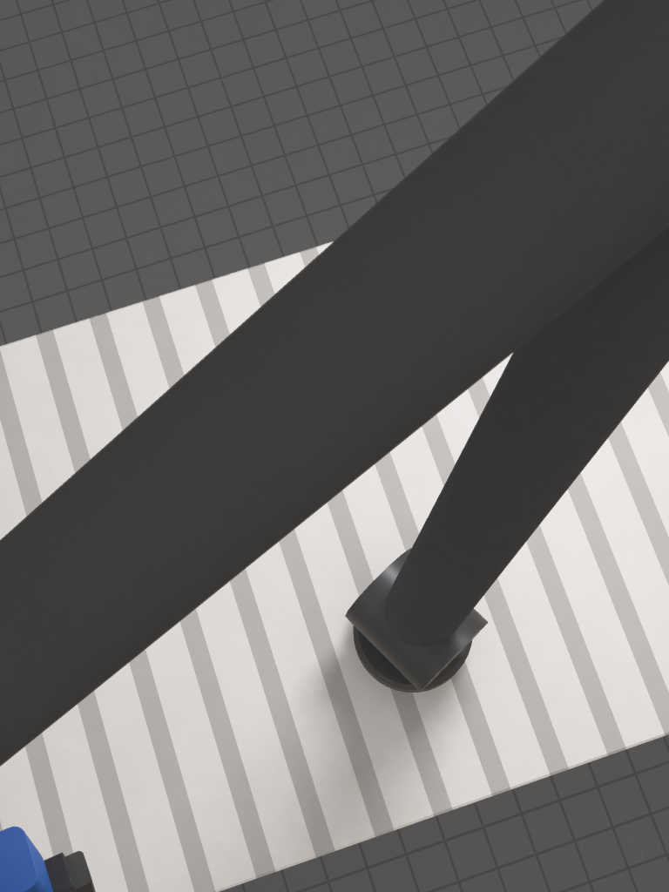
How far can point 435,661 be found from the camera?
0.921 metres

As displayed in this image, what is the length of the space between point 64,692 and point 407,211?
186 millimetres

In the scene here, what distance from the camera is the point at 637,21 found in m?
0.307

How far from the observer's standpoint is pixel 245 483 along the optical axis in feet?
1.156

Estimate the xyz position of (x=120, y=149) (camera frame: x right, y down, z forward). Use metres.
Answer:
(-0.359, -0.498, 2.077)

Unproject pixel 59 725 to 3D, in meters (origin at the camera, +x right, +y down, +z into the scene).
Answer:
(-0.231, 0.235, 1.038)

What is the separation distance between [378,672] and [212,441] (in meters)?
0.689

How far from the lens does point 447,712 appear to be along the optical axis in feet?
3.395

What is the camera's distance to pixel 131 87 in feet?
6.917

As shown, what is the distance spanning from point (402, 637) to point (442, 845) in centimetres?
95.6

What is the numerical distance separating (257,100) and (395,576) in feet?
4.462

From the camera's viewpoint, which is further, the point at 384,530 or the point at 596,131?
the point at 384,530

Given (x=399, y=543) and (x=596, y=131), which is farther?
(x=399, y=543)

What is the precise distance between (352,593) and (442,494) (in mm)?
369

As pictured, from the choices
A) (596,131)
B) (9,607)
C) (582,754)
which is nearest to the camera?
(596,131)

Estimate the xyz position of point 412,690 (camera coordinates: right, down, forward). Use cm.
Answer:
(6.4, 20.0, 101.3)

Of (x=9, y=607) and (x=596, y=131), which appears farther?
(x=9, y=607)

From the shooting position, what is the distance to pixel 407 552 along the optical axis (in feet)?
3.126

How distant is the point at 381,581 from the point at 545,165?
644 millimetres

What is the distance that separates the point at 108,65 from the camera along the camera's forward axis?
2.120 m

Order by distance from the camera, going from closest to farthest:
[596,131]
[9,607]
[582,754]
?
[596,131] < [9,607] < [582,754]

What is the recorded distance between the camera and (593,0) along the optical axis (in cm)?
213.6

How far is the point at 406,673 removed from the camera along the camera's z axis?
0.944m
